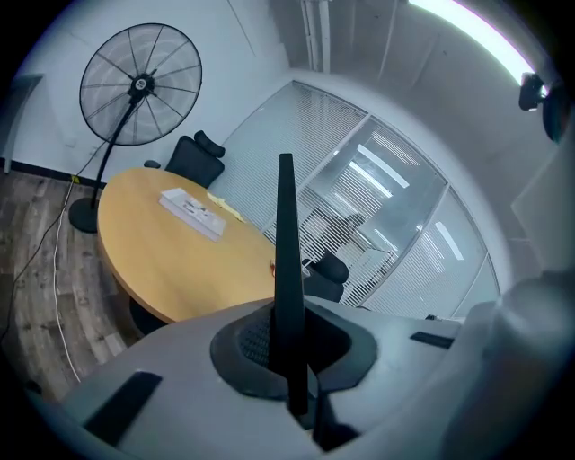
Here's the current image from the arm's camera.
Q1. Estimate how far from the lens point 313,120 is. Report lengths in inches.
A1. 46.5 in

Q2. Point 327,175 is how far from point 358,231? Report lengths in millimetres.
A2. 564 mm

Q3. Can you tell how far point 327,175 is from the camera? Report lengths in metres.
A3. 1.149 m

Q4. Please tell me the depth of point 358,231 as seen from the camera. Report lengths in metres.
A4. 1.075 m

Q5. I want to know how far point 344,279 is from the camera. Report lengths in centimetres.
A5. 95.4 cm

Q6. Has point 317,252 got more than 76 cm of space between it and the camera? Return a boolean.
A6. true

